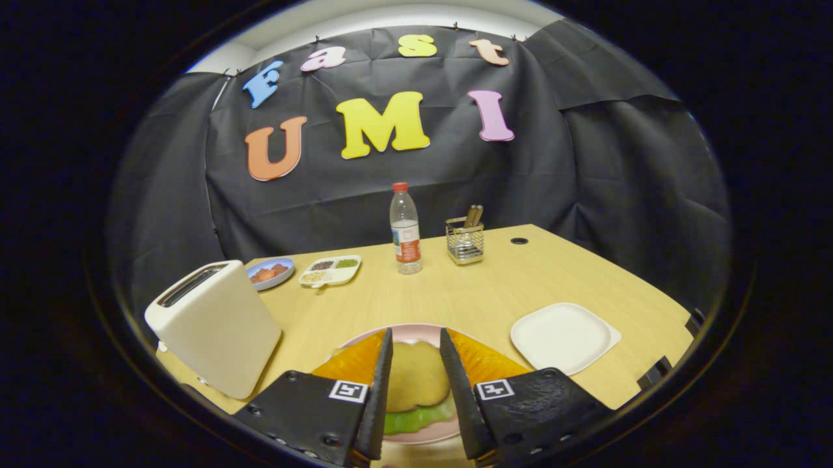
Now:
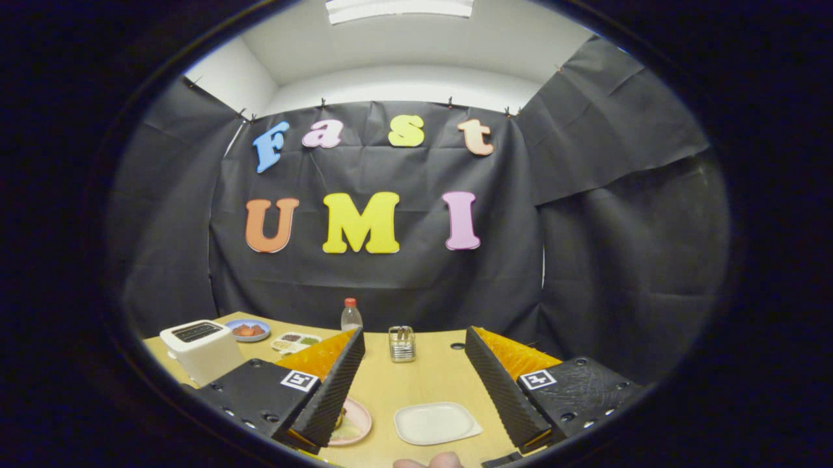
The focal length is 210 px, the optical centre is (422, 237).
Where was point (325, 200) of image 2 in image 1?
[338, 108]
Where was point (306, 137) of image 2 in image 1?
[304, 64]
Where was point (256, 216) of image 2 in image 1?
[258, 146]
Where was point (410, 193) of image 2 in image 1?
[432, 92]
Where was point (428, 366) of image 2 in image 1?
[502, 265]
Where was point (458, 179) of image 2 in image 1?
[480, 82]
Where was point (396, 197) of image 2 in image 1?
[418, 95]
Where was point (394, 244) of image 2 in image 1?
[423, 138]
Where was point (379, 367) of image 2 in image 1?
[446, 274]
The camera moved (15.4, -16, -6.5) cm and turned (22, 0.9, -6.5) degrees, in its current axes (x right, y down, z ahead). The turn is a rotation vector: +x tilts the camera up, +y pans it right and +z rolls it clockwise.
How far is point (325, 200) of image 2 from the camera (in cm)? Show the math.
In image 1: (338, 108)
Lens distortion: too large to triangulate
Depth by eye: about 90.4 cm
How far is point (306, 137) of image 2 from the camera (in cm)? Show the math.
In image 1: (304, 64)
Lens distortion: too large to triangulate
Depth by eye: about 91.5 cm
